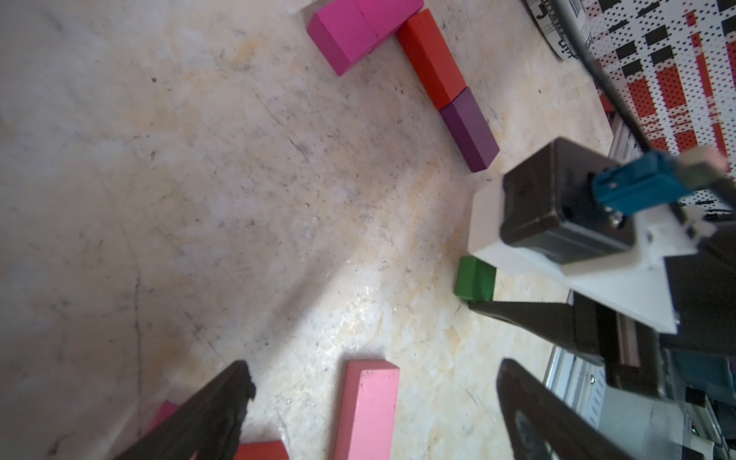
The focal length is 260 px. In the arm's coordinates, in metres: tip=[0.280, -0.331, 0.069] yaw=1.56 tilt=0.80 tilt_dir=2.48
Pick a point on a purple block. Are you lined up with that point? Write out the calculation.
Purple block: at (470, 132)
Going straight down, the gripper lands at: (317, 338)
Offset right in the image ≈ 0.118 m
Offset up in the image ≈ 0.136 m
Image right, in the arm's axes = (cos(yaw), sin(yaw)) = (cos(1.56), sin(1.56)) = (0.011, 1.000)
Image up, in the arm's axes = (-sin(yaw), cos(yaw)) = (-1.000, 0.011)
Move = offset right * image right + offset up * image up = 0.118 * (0.011, 1.000) + 0.136 * (-1.000, 0.011) = (-0.135, 0.119) m
Target = tip + move = (0.280, -0.331) + (-0.135, 0.119) = (0.145, -0.212) m
Distance to move = sqrt((-0.135)^2 + 0.119^2) = 0.180 m
Lined up (within 0.02 m)? 0.180 >= 0.02, so no
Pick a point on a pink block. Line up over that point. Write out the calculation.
Pink block: at (368, 414)
Going straight down, the gripper lands at: (317, 338)
Offset right in the image ≈ 0.024 m
Offset up in the image ≈ -0.037 m
Image right, in the arm's axes = (cos(yaw), sin(yaw)) = (cos(1.56), sin(1.56)) = (0.011, 1.000)
Image up, in the arm's axes = (-sin(yaw), cos(yaw)) = (-1.000, 0.011)
Move = offset right * image right + offset up * image up = 0.024 * (0.011, 1.000) + (-0.037) * (-1.000, 0.011) = (0.037, 0.024) m
Target = tip + move = (0.280, -0.331) + (0.037, 0.024) = (0.317, -0.307) m
Distance to move = sqrt(0.037^2 + 0.024^2) = 0.044 m
Already lined up (within 0.02 m)? 0.044 >= 0.02, so no
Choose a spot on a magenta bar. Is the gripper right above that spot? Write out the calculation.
Magenta bar: at (358, 28)
Going straight down, the gripper lands at: (317, 338)
Offset right in the image ≈ 0.012 m
Offset up in the image ≈ 0.168 m
Image right, in the arm's axes = (cos(yaw), sin(yaw)) = (cos(1.56), sin(1.56)) = (0.011, 1.000)
Image up, in the arm's axes = (-sin(yaw), cos(yaw)) = (-1.000, 0.011)
Move = offset right * image right + offset up * image up = 0.012 * (0.011, 1.000) + 0.168 * (-1.000, 0.011) = (-0.168, 0.014) m
Target = tip + move = (0.280, -0.331) + (-0.168, 0.014) = (0.112, -0.317) m
Distance to move = sqrt((-0.168)^2 + 0.014^2) = 0.169 m
Lined up (within 0.02 m)? 0.169 >= 0.02, so no
